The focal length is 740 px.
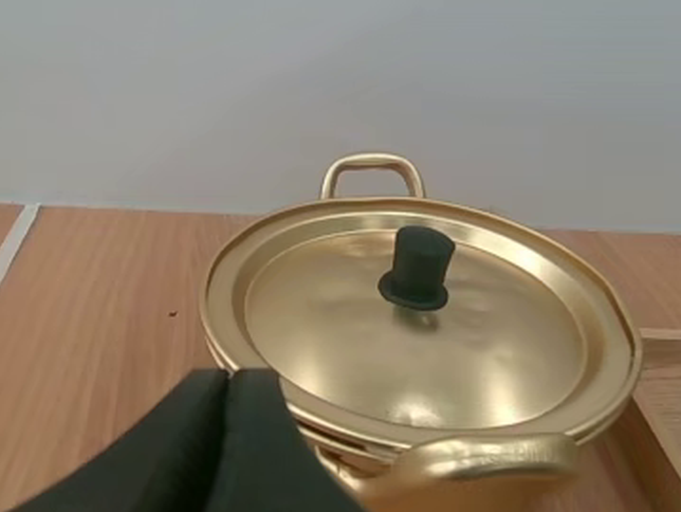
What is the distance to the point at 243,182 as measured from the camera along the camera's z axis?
1.590ft

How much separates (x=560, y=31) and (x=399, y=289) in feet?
0.801

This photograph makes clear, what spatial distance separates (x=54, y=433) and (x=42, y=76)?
230 millimetres

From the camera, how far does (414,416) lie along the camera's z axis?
24.2 centimetres

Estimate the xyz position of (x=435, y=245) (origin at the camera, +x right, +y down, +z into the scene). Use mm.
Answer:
(35, -4, 280)

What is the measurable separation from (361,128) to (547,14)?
13.1 centimetres

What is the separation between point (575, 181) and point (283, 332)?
301 millimetres

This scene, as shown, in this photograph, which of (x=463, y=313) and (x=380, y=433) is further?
(x=463, y=313)

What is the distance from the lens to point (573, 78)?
0.462 meters

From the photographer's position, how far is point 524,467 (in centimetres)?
20.1

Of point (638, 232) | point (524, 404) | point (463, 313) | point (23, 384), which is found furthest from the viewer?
point (638, 232)

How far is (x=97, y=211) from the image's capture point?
1.584ft

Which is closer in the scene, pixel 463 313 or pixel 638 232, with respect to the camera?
pixel 463 313

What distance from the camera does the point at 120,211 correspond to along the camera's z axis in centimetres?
48.6

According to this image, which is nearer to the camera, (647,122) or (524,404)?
(524,404)

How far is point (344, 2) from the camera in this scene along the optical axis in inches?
16.78

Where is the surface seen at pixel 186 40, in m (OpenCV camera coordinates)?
(-0.092, -0.129, 0.431)

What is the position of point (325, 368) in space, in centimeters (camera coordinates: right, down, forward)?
(-0.5, 3.9, 25.7)

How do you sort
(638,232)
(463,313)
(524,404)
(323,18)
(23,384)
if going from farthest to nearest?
(638,232), (323,18), (23,384), (463,313), (524,404)

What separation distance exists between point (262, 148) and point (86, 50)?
0.123 m

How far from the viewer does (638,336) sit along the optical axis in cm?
28.3

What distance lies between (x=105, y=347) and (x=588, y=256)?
1.012 ft

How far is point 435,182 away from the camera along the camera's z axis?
0.495 meters
